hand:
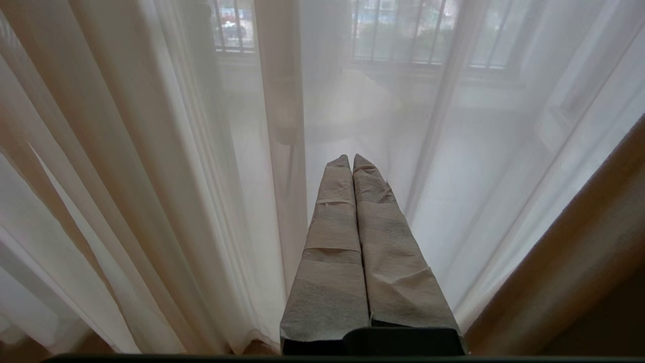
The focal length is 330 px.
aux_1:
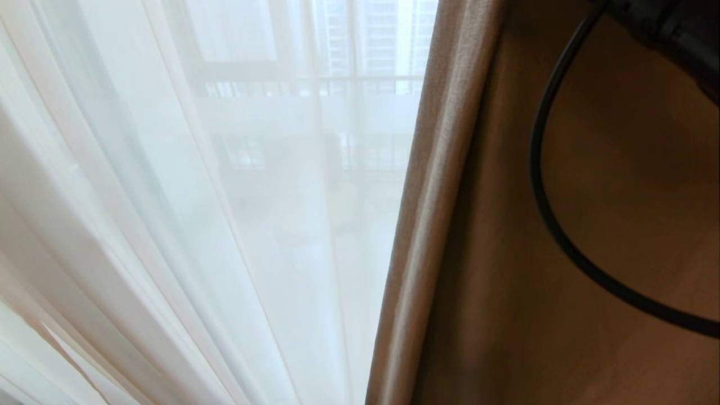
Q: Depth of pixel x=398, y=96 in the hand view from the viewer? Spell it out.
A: forty centimetres
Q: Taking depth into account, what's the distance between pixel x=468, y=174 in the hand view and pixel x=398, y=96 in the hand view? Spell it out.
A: fifteen centimetres
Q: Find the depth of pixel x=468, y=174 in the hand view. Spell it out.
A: forty-five centimetres
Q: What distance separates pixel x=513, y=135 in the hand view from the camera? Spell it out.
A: forty-one centimetres
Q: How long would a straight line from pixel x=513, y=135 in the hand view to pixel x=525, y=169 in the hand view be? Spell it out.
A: six centimetres
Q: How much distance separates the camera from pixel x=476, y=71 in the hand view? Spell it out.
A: thirty-seven centimetres
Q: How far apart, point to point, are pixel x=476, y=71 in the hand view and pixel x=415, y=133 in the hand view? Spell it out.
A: ten centimetres
